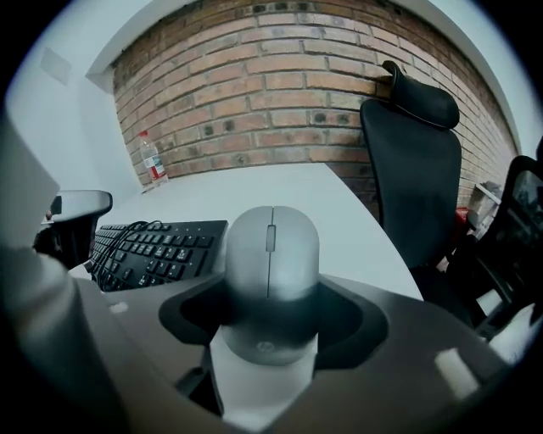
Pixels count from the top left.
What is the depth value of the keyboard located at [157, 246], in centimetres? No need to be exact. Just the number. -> 13
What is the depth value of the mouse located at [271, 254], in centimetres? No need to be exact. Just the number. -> 7
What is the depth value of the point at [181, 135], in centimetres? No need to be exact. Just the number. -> 37
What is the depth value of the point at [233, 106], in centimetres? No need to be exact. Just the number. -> 32
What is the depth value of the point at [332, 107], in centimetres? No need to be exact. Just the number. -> 30
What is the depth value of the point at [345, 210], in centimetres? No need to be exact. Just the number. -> 19
